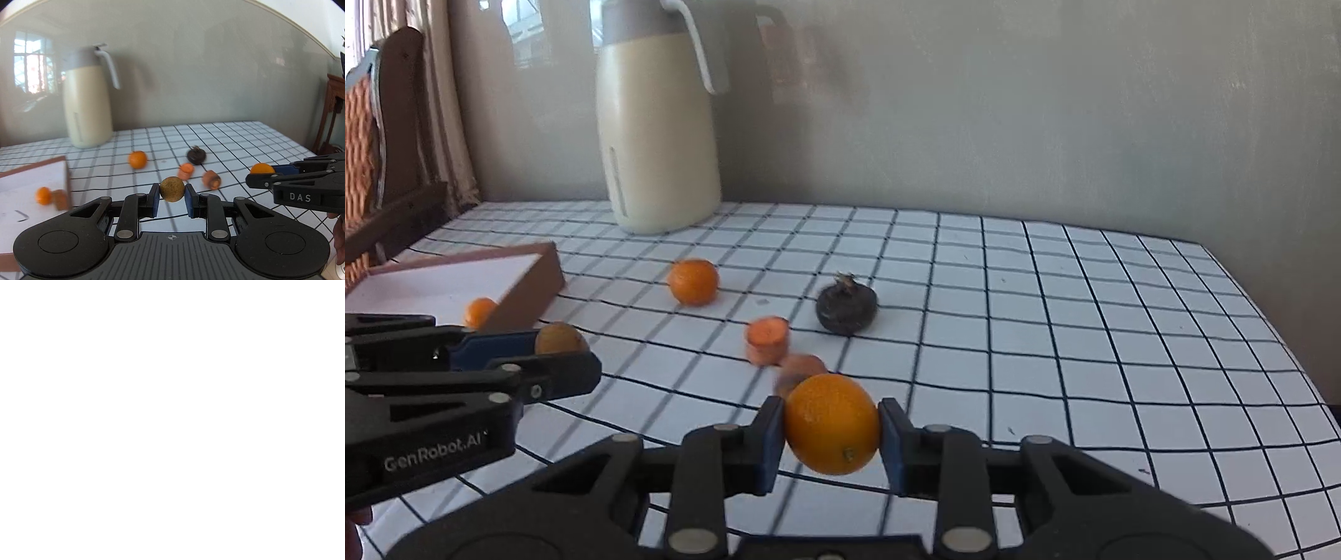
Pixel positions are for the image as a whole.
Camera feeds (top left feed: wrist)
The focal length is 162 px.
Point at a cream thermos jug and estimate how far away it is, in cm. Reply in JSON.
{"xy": [88, 107], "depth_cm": 35.9}
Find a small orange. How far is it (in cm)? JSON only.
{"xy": [43, 195], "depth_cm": 20.1}
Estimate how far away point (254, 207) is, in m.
0.08
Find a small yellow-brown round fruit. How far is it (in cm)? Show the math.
Position in the image: (172, 189)
Edges: (172, 176), (172, 202)
Size in pixels = 202 - 176 = 26 px
Actual size ≈ 2.4 cm
Depth = focal length × actual size / size in pixels = 162 × 2.4 / 26 = 15.0 cm
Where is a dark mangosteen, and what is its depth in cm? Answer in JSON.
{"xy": [195, 155], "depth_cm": 33.5}
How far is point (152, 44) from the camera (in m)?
0.44
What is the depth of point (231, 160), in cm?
35.5
